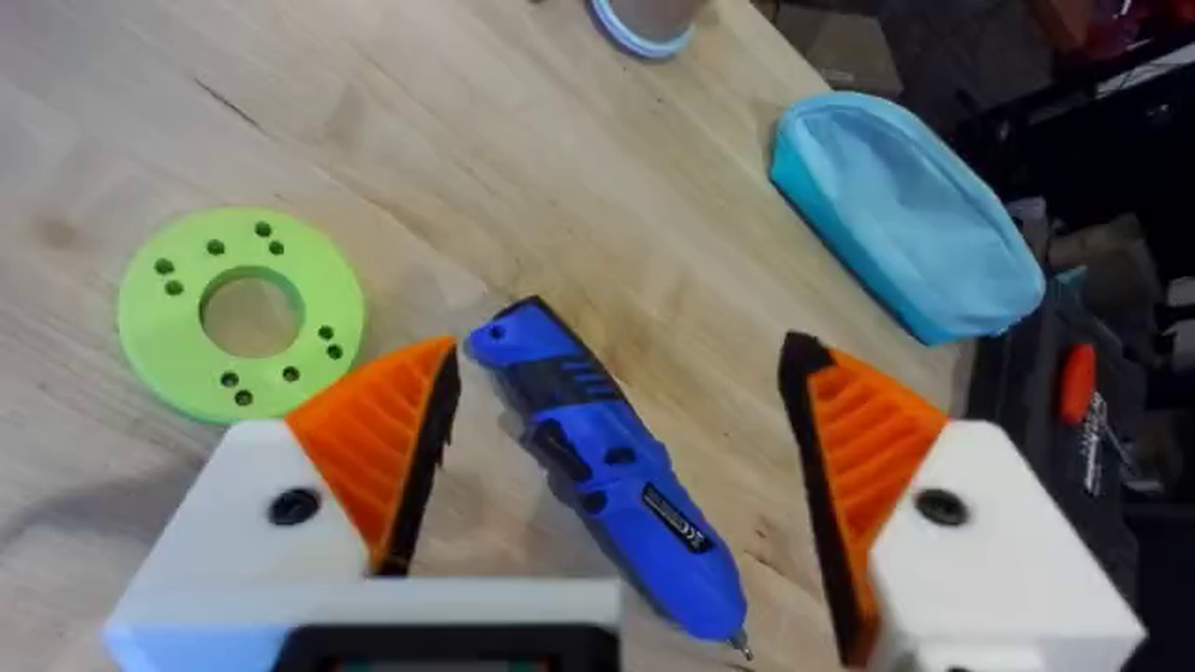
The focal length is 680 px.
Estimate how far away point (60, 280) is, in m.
0.254
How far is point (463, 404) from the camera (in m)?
0.328
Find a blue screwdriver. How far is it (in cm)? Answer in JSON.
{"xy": [594, 441], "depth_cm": 32.1}
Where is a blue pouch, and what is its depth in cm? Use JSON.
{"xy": [889, 196], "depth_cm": 46.2}
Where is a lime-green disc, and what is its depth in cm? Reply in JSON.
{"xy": [221, 245], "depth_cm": 26.9}
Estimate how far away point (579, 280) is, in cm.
37.9
